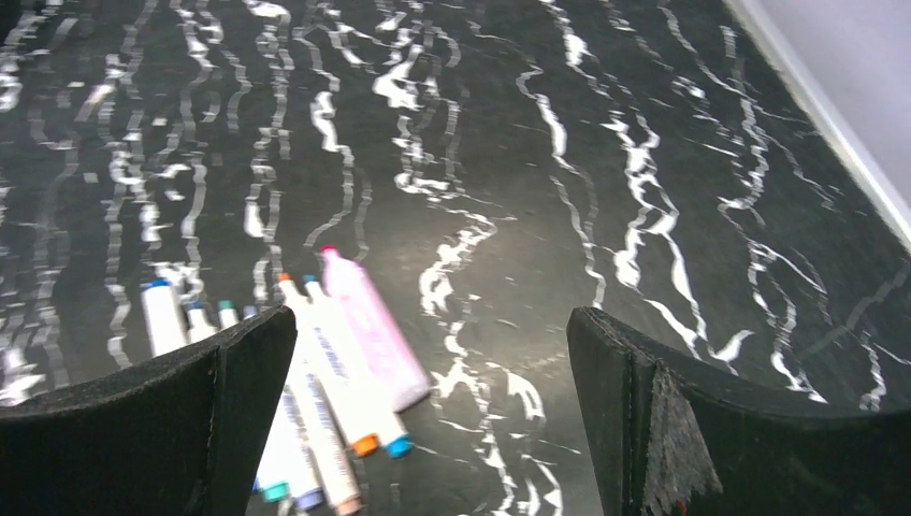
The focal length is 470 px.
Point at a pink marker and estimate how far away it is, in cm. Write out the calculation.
Location: (390, 357)
Edge pixels: (354, 333), (390, 313)
Apparent size = sqrt((390 - 354)**2 + (333 - 313)**2) = 41 px
Real size ~ 2.2 cm
Distance = focal length * real size / apparent size = 470 * 2.2 / 41 = 25.2 cm
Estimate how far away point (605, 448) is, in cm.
11.5
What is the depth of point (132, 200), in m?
0.307
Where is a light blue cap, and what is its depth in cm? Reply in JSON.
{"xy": [273, 493], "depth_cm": 22.3}
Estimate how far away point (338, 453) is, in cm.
22.7
